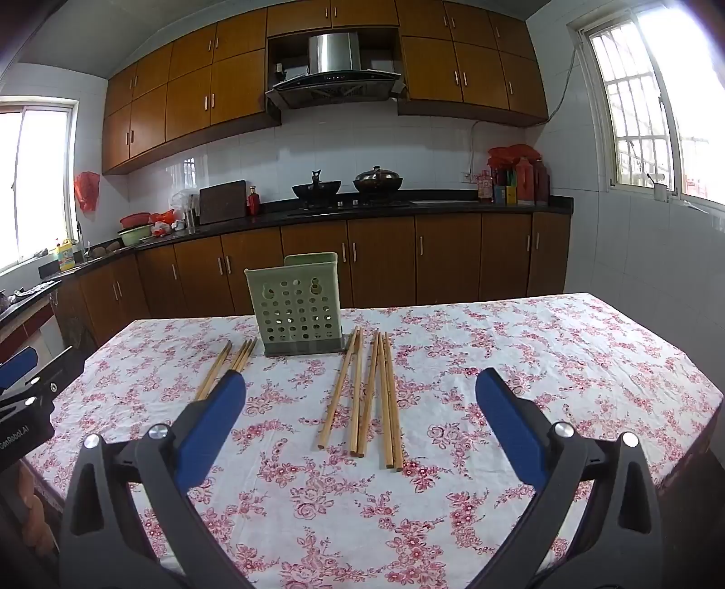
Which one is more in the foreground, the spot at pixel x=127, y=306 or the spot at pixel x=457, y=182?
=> The spot at pixel x=127, y=306, I think.
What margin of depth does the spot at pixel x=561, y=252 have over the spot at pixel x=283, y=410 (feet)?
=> Around 4.1 feet deeper.
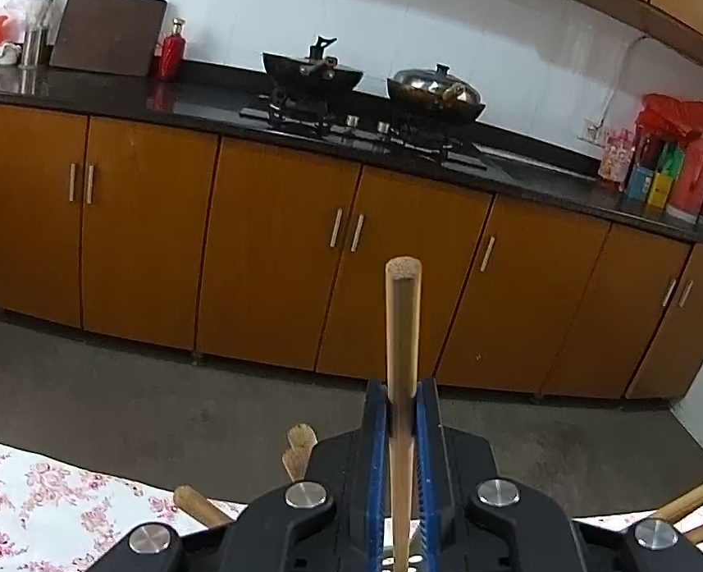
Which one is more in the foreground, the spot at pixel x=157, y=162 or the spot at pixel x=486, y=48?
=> The spot at pixel x=157, y=162, I think.
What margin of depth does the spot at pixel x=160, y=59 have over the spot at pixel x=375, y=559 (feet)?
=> Around 4.8 feet deeper.
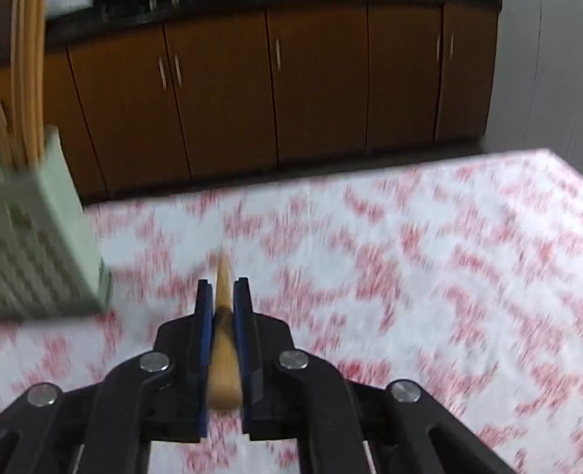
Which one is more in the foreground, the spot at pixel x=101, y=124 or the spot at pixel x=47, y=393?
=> The spot at pixel x=47, y=393, I think.
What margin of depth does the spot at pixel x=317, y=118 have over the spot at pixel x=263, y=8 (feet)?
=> Around 1.1 feet deeper.
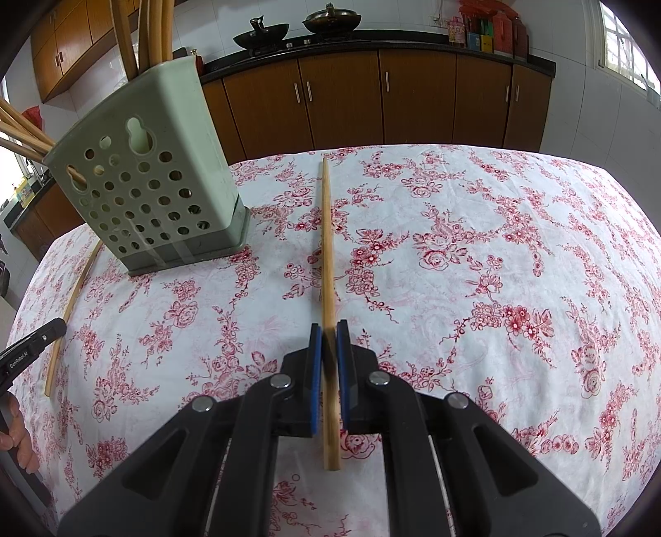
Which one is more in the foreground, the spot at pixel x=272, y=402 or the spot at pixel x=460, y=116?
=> The spot at pixel x=272, y=402, I think.
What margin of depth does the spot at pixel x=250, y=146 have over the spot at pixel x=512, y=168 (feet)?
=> Around 3.1 feet deeper.
